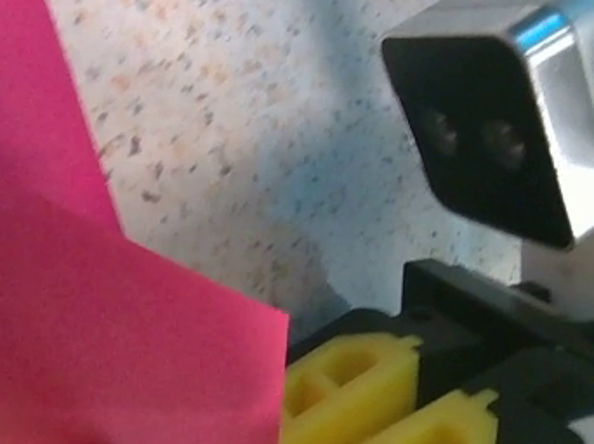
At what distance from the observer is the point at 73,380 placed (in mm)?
96

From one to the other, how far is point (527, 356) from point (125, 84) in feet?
0.289

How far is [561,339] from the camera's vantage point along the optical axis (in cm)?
13.2

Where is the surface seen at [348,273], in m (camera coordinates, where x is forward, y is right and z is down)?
(0.183, 0.013, 0.014)

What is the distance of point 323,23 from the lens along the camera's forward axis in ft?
0.546

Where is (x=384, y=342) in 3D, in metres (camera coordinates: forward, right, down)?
(0.142, 0.018, 0.025)

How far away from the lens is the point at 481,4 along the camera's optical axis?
0.122m

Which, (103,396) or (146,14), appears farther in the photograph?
(146,14)

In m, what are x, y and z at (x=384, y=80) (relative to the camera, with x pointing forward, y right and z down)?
(0.190, 0.024, -0.039)

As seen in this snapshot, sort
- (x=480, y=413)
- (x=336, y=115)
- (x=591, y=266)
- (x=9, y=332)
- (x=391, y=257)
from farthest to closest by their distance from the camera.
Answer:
(x=391, y=257), (x=336, y=115), (x=591, y=266), (x=480, y=413), (x=9, y=332)

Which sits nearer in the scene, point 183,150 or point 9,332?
point 9,332

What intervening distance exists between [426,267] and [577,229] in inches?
2.03

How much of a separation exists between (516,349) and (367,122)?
7.4cm

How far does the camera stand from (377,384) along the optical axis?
5.16 inches

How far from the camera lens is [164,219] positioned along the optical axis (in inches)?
5.12

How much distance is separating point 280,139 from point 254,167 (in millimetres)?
11

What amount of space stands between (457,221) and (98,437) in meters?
0.162

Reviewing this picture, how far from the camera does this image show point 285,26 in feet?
0.509

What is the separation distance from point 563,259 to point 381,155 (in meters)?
0.058

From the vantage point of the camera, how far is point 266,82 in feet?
0.496

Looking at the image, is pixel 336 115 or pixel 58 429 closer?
pixel 58 429

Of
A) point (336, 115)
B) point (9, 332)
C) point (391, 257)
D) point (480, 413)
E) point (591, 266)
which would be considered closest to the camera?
point (9, 332)

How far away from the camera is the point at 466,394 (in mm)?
120
